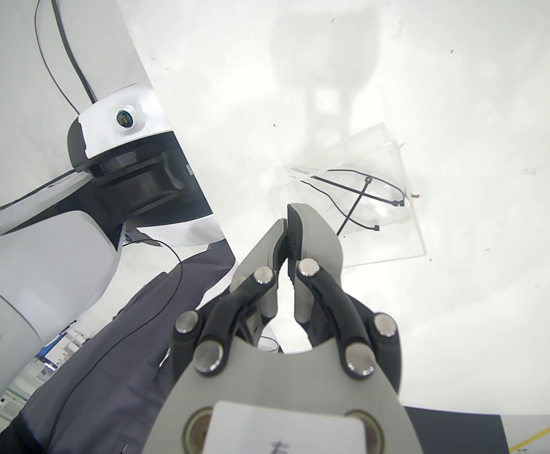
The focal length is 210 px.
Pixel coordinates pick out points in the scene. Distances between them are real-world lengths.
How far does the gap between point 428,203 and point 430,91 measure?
0.281 ft

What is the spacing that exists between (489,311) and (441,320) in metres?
0.049

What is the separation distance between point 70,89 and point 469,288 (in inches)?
64.92

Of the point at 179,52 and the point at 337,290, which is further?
the point at 179,52

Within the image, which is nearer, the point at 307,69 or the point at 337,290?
the point at 337,290

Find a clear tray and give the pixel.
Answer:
[387,245]

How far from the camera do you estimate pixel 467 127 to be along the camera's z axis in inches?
5.46

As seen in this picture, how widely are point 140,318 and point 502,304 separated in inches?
31.87

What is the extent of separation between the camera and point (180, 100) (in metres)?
0.179

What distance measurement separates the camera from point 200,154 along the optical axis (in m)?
0.203

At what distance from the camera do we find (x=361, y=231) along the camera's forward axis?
205 millimetres

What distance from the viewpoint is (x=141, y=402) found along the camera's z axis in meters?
0.492

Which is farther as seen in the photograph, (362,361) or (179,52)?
(179,52)

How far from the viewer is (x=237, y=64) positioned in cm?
15.3

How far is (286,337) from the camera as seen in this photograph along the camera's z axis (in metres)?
0.373

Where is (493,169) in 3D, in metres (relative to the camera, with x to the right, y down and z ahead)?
(0.155, -0.034, 0.148)

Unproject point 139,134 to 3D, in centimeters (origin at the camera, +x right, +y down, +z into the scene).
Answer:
(-41.8, -23.6, 56.9)

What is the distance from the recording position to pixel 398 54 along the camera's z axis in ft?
0.417
